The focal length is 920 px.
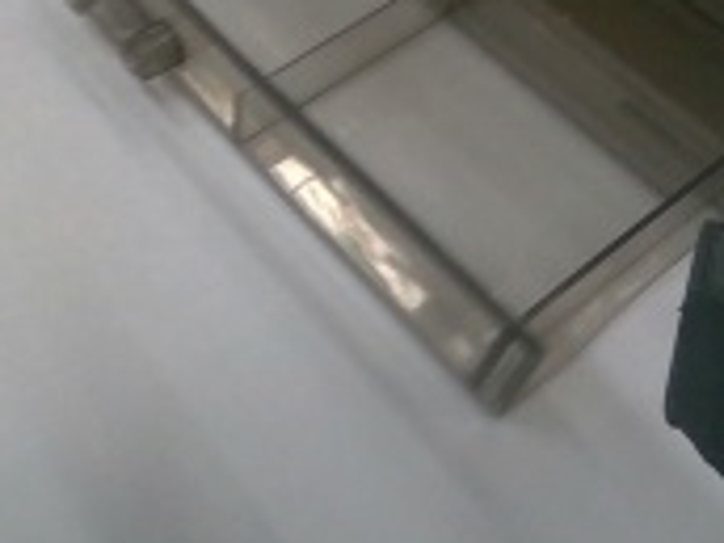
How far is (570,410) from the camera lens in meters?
0.181

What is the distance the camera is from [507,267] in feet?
0.641

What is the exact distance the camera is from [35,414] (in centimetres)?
16.3

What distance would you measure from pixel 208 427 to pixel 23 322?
0.138 feet

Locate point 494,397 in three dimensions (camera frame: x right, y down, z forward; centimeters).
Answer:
(2.3, 2.3, 17.4)

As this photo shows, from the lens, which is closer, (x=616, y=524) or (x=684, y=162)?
(x=616, y=524)

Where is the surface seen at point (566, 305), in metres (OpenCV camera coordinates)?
(0.035, 0.006, 0.168)

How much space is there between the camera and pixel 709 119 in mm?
220

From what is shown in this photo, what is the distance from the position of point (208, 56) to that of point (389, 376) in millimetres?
73

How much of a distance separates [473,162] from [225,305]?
0.216ft

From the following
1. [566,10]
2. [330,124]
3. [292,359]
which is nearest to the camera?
[292,359]

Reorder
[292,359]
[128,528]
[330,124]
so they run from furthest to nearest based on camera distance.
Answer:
1. [330,124]
2. [292,359]
3. [128,528]

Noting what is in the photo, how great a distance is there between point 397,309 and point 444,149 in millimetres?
43

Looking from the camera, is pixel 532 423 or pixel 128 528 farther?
pixel 532 423

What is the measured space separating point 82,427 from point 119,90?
8.1cm

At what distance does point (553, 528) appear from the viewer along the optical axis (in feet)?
0.556

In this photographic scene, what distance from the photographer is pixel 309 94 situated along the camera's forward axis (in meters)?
0.210

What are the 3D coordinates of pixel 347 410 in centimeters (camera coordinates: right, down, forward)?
(-0.3, 2.6, 17.4)

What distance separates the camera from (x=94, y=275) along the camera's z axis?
180 mm

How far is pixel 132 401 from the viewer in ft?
0.551

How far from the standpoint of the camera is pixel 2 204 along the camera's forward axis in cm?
18.4

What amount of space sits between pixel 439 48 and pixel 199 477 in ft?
0.389

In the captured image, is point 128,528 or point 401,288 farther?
point 401,288
